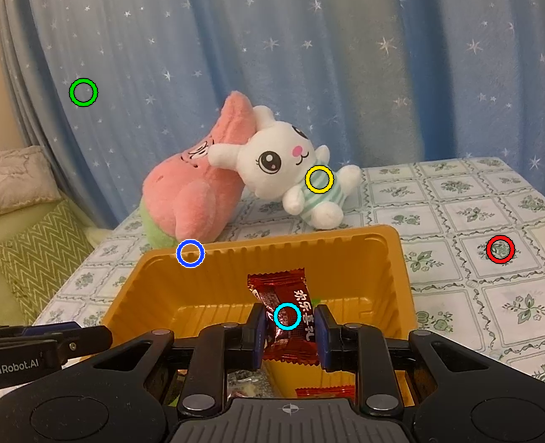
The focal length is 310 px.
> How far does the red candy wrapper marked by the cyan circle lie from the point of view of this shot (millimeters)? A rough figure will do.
134
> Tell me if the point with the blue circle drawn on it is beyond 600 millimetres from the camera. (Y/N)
N.
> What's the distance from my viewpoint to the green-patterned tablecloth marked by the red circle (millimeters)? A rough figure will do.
289
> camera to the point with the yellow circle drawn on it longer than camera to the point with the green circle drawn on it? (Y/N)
N.
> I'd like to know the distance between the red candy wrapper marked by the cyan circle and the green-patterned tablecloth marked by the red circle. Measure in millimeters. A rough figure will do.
298
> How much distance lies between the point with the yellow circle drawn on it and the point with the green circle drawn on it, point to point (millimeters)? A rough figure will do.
1034
